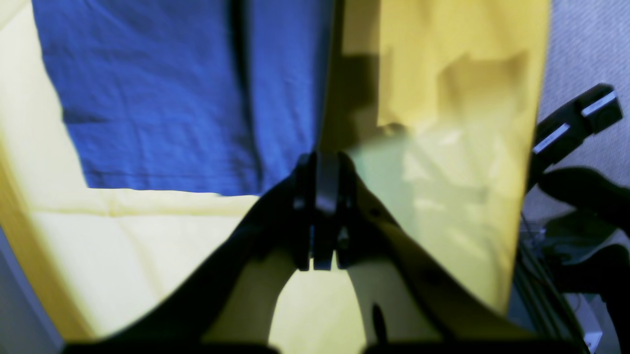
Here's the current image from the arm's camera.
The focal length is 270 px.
Between the spot at (215, 129) and the spot at (184, 231), the one closer to the camera is the spot at (215, 129).
The range from the camera to the spot at (104, 202) is 29.9 cm.
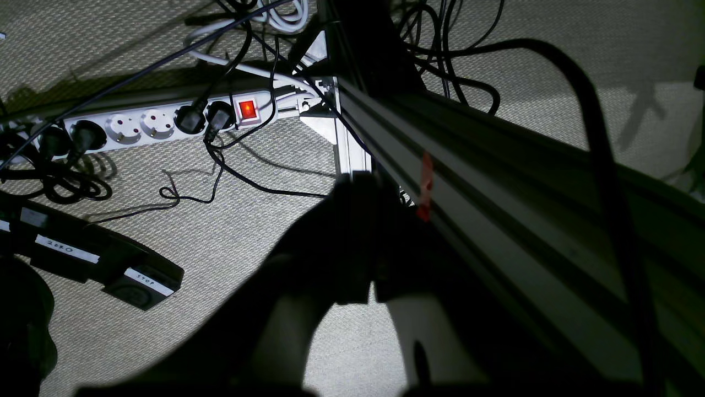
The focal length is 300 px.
Between the spot at (530, 70) and the spot at (28, 35), the one closer to the camera is the spot at (28, 35).
The range from the camera to the spot at (124, 201) is 47.5 cm.
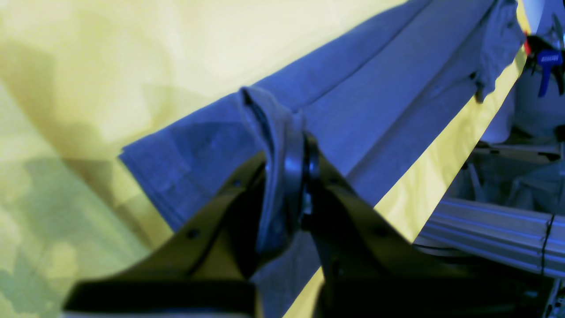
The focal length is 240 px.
Between the spot at (69, 226) and the spot at (395, 169), the one closer to the camera is the spot at (69, 226).
The range from the camera to the spot at (73, 99) is 11.9 cm.
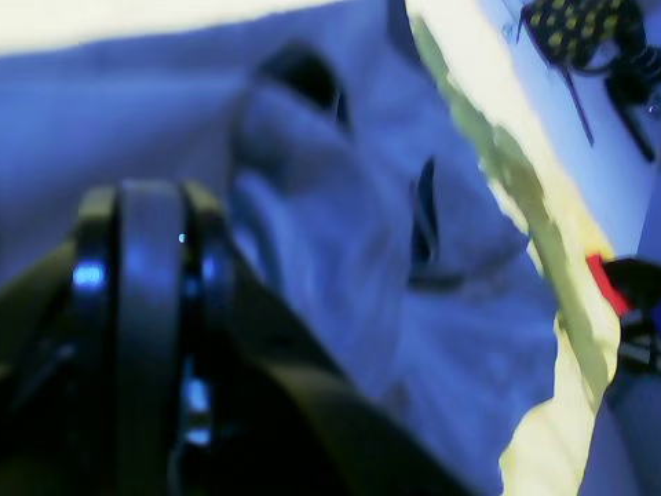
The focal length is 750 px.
The range from the camera to the spot at (138, 394) is 9.5 cm.
